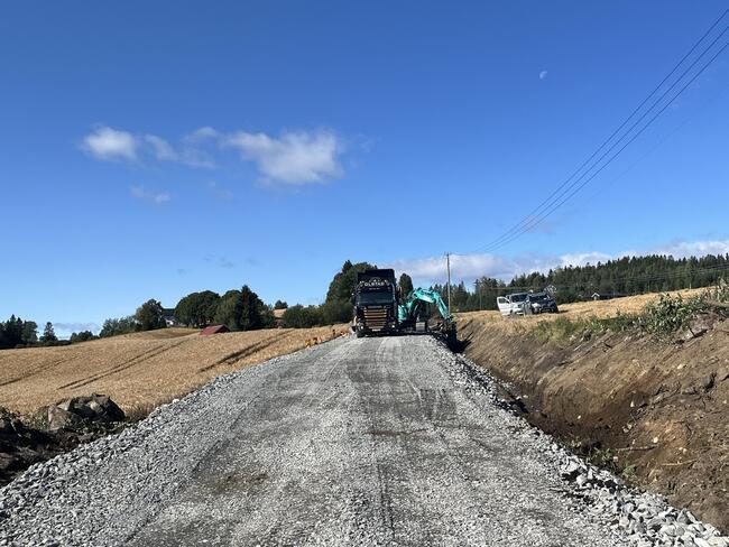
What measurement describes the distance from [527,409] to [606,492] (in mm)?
8116

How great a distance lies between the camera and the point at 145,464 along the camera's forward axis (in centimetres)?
981

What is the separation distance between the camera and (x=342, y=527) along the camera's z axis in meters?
6.62

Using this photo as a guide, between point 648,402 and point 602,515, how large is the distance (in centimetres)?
389

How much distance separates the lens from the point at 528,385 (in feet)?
60.7

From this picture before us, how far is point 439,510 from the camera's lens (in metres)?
7.08

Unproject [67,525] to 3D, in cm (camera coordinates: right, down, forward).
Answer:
(-354, 300, 714)

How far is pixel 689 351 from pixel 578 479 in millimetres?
3652

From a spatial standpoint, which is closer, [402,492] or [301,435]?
[402,492]

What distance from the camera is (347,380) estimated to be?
17.9 metres

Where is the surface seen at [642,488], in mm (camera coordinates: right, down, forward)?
(3658, 2830, 7891)

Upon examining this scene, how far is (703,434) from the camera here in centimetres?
782

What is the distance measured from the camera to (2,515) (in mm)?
7680

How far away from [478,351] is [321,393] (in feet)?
55.5

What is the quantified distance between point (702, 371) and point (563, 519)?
4.10 m

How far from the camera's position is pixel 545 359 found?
1936 cm

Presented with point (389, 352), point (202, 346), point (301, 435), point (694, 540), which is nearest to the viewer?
point (694, 540)

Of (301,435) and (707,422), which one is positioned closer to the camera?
(707,422)

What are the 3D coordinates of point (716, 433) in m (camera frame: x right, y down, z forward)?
(4.50, 2.04, 7.66)

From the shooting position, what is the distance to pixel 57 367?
58125 mm

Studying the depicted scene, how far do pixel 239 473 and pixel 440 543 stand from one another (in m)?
3.87

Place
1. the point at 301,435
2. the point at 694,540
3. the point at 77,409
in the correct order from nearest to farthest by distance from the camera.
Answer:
the point at 694,540 < the point at 301,435 < the point at 77,409

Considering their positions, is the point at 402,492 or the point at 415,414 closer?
the point at 402,492
